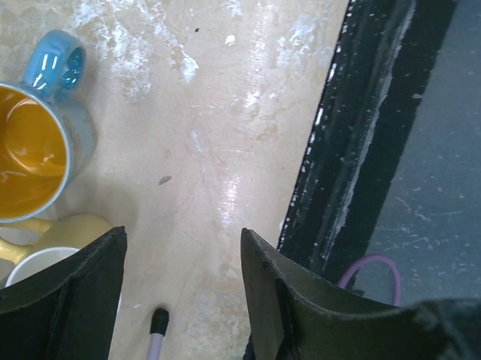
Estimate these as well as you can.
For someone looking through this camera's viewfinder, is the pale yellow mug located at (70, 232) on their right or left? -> left
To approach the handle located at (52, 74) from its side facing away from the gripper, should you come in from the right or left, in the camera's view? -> left
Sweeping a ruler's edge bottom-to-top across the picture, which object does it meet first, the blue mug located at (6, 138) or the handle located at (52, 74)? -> the blue mug
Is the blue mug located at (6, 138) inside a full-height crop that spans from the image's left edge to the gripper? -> yes
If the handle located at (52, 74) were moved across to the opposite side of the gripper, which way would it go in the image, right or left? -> right
